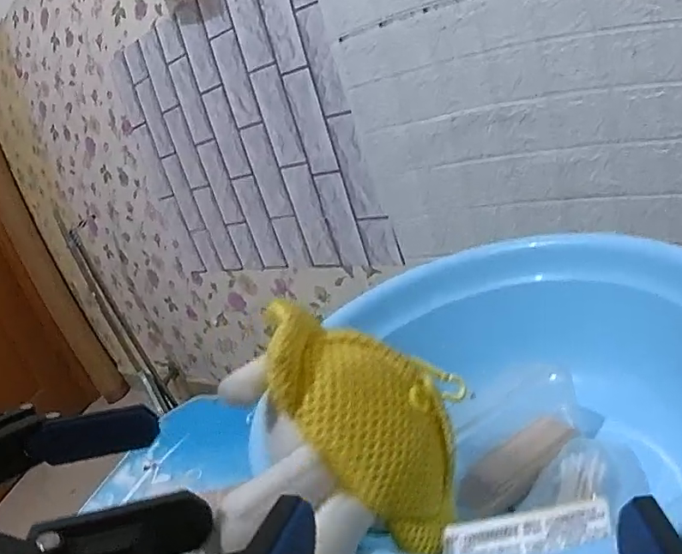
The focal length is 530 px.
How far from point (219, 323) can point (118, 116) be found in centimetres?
59.5

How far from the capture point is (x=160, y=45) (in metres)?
0.974

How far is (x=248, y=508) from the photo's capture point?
0.142 m

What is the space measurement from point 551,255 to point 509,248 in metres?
0.028

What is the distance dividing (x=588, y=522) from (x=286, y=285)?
3.253 feet

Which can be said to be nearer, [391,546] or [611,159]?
[391,546]

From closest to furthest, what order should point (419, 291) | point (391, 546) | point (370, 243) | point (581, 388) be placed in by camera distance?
point (391, 546) → point (581, 388) → point (419, 291) → point (370, 243)

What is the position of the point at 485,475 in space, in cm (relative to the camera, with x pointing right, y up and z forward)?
(7.3, -10.3, 25.3)

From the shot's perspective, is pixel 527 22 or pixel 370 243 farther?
pixel 370 243

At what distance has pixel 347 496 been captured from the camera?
0.510 ft

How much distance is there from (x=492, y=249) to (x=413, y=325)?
7.2cm

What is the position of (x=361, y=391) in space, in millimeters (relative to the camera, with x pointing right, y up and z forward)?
(6, -37, 168)

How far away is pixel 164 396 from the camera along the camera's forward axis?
4.732 ft

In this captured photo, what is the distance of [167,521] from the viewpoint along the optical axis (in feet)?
0.418

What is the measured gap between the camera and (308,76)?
0.821 meters

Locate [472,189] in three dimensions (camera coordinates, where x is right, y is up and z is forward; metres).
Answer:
(0.186, 0.131, 0.750)

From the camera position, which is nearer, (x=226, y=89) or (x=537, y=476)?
(x=537, y=476)

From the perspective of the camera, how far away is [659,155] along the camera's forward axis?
55.9 centimetres

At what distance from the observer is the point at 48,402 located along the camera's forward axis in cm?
193.4

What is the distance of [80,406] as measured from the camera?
2064mm

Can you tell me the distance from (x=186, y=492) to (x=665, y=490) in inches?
8.92

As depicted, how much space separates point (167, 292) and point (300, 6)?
91.8 centimetres

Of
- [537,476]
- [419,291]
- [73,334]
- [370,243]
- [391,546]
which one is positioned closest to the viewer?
[391,546]
